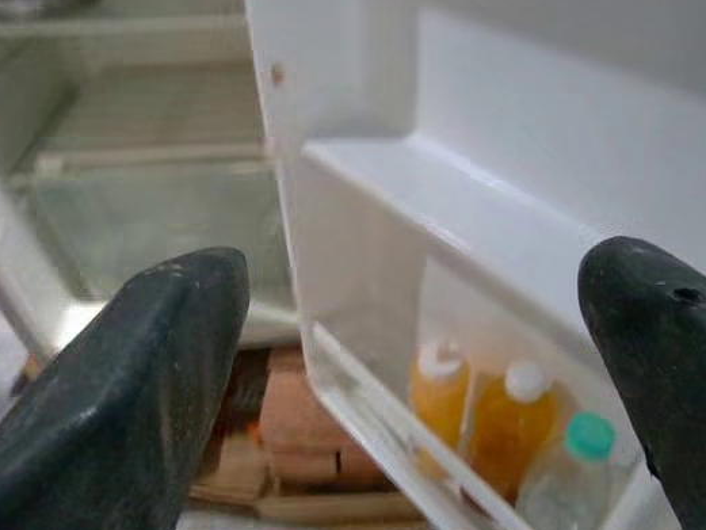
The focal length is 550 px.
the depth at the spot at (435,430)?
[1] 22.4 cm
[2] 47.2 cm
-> [2]
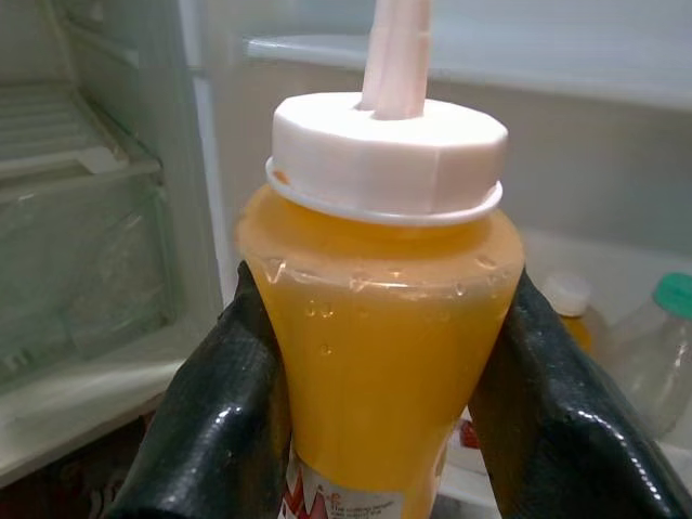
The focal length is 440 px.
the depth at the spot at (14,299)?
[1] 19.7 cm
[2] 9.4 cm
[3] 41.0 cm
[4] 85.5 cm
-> [3]
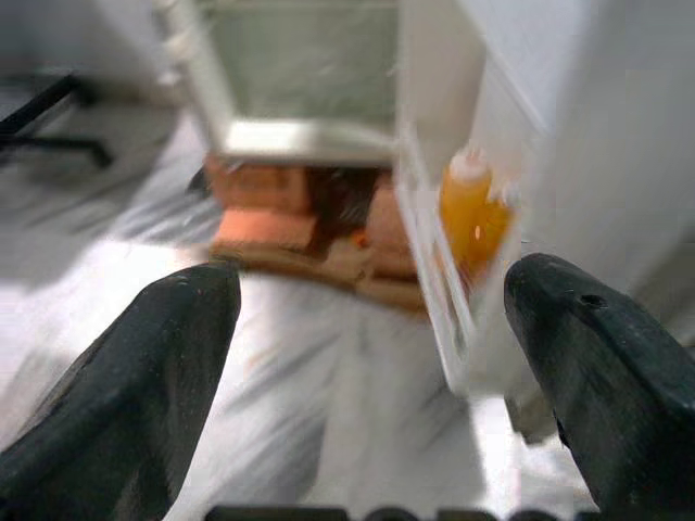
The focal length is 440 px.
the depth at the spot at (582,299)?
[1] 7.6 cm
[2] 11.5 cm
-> [1]
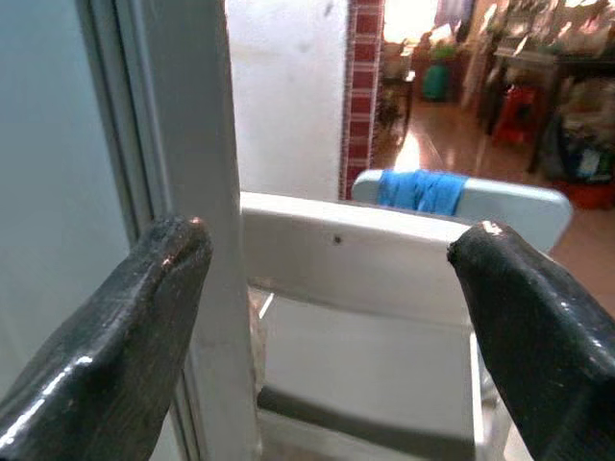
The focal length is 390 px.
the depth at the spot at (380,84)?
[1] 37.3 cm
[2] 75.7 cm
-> [2]
